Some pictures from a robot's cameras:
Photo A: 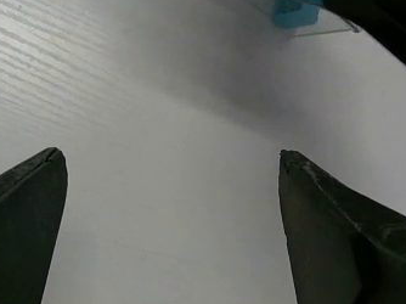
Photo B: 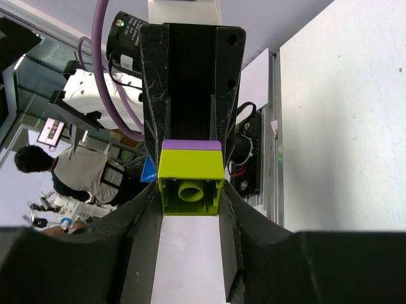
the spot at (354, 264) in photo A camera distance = 0.08 m
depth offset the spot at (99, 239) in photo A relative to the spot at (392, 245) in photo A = 0.23 m
